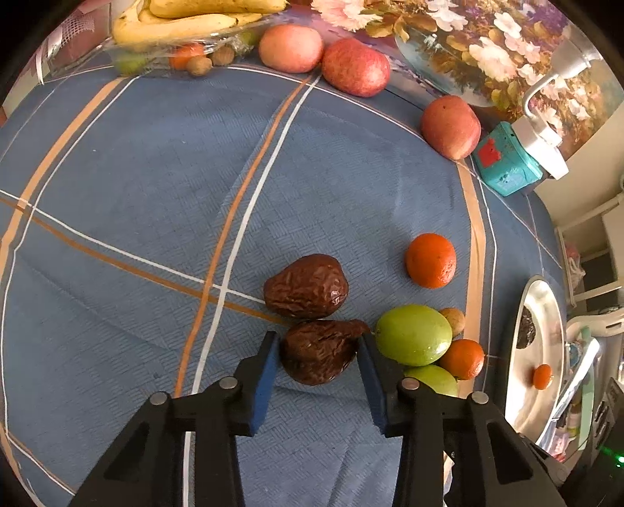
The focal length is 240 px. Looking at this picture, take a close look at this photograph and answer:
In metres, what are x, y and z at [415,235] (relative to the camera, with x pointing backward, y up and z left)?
(-0.176, 0.031, -0.078)

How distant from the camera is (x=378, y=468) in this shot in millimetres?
123

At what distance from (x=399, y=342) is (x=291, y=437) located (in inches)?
3.29

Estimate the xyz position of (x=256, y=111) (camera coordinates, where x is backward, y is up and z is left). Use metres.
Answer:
(-0.163, 0.137, 0.050)

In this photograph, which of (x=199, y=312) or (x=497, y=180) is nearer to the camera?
(x=199, y=312)

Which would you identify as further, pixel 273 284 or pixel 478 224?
pixel 478 224

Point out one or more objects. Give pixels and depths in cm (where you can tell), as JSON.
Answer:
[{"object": "flower painting", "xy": [488, 51]}, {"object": "blue plaid tablecloth", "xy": [156, 164], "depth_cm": 12.9}]

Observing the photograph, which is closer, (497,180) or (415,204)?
(415,204)

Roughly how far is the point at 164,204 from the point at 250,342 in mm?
101

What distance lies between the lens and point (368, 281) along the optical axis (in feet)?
0.507

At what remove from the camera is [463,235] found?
0.194 meters

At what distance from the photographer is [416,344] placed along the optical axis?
0.123 metres

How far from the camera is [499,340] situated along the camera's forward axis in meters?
0.188

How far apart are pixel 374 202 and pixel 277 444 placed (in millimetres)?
176

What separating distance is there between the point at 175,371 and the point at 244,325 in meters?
0.048

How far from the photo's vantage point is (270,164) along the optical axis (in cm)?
15.5

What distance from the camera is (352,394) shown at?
0.133 m

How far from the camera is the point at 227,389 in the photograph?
7.2 cm
